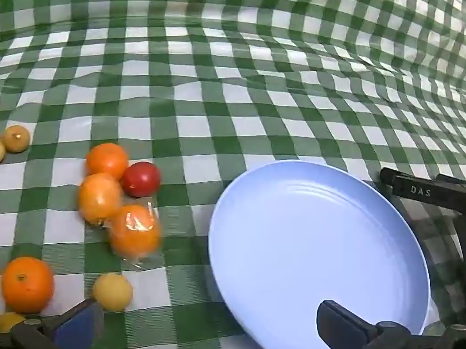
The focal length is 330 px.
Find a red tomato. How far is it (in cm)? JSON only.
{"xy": [141, 178], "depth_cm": 26.4}
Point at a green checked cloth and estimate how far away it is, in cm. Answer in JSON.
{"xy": [219, 52], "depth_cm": 42.5}
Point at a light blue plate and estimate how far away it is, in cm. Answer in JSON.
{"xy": [300, 234], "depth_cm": 27.3}
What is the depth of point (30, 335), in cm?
8.0
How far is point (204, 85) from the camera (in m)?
0.373
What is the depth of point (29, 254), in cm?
22.1
